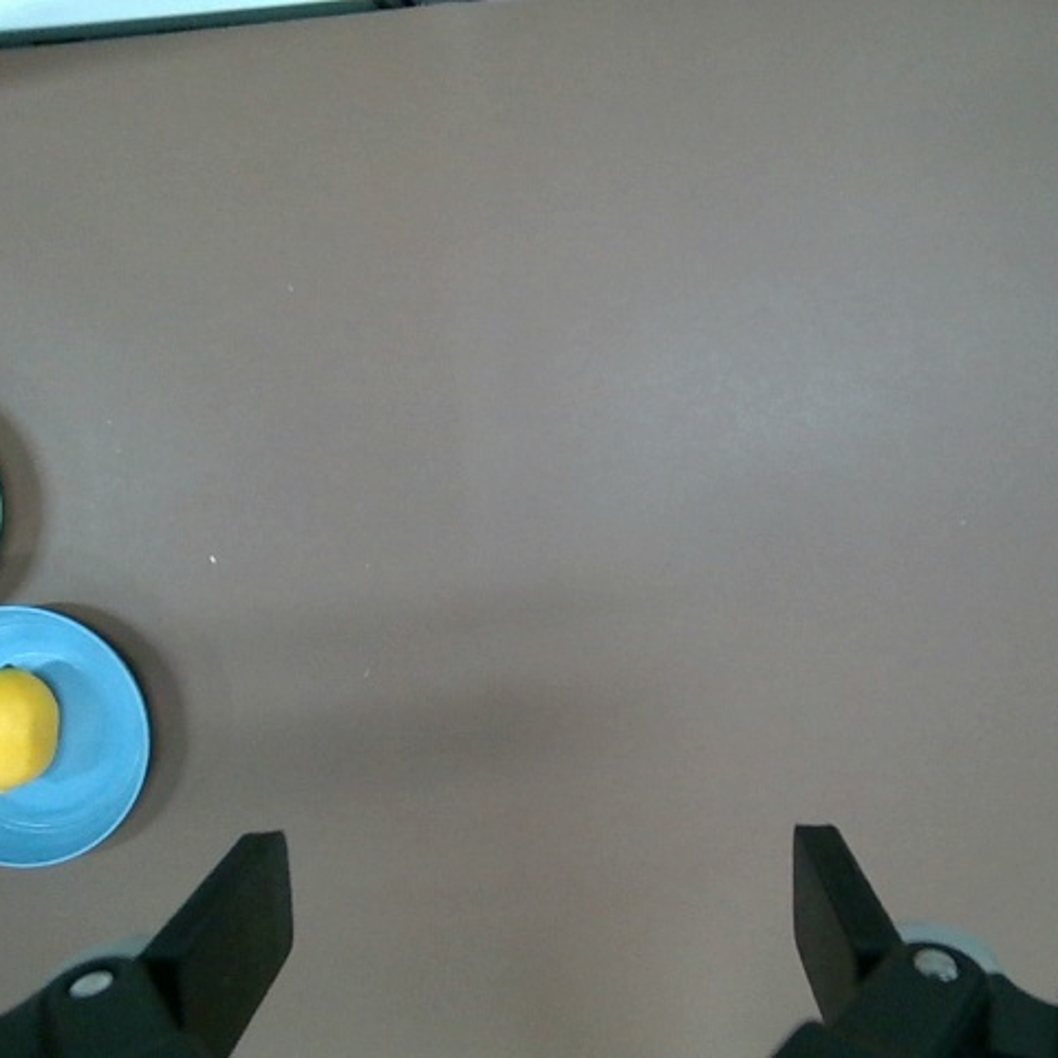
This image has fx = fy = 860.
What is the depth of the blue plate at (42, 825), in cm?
65.5
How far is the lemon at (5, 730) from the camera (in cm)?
60.3
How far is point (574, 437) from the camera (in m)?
0.630
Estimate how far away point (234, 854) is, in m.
0.139
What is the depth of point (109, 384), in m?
0.637
